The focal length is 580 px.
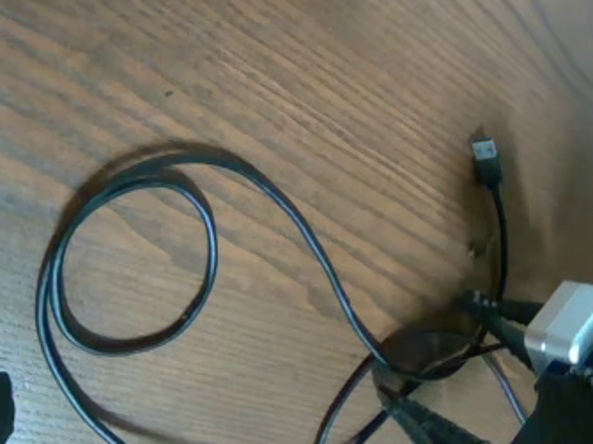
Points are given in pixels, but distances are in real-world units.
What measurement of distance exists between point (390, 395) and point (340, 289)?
0.07 m

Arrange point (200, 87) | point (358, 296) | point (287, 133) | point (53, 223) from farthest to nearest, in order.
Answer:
point (358, 296) > point (287, 133) > point (200, 87) > point (53, 223)

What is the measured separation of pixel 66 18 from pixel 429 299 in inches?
10.04

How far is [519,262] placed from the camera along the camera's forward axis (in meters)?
0.40

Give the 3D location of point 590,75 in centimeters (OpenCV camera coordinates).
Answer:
(20.4, -10.2, 40.0)

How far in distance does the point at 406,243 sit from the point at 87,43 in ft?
0.67

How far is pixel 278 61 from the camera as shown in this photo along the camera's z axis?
0.899ft

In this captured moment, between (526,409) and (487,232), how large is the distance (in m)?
0.15

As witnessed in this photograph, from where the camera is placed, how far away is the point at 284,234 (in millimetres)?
294

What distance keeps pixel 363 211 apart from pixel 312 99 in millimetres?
70

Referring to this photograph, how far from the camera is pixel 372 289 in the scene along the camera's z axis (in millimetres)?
332

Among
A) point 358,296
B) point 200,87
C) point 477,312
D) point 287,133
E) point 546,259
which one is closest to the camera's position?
point 200,87

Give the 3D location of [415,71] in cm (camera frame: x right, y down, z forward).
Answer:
(6.6, -8.4, 31.9)

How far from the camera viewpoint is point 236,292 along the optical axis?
11.27 inches

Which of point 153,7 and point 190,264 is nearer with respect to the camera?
point 153,7

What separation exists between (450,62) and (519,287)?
0.17 m

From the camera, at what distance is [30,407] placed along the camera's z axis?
24.4 centimetres

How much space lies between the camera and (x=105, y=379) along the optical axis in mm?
260

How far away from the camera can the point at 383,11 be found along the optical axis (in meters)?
0.30

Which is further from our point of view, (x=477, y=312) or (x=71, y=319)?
(x=477, y=312)

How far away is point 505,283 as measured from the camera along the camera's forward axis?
1.267ft

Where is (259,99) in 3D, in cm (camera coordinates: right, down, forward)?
(-1.8, -5.8, 27.3)

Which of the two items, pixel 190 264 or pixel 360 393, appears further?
pixel 360 393
